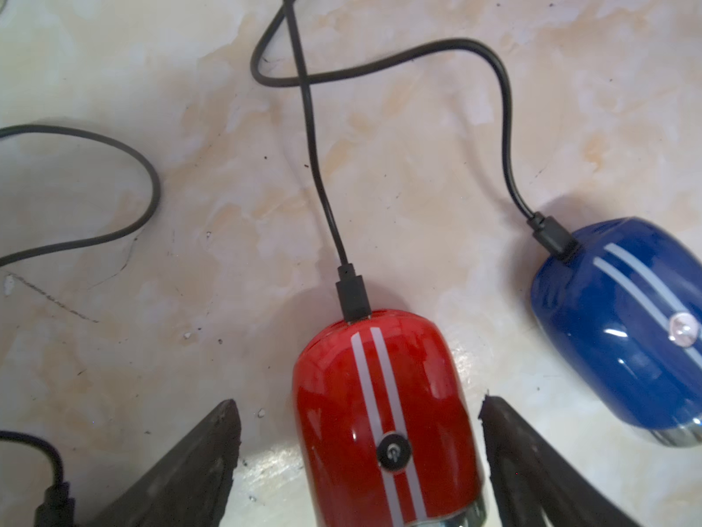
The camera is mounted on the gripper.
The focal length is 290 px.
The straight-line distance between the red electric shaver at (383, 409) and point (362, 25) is 13.6cm.
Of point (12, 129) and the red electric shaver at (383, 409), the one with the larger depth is point (12, 129).
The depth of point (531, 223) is 11.1cm.
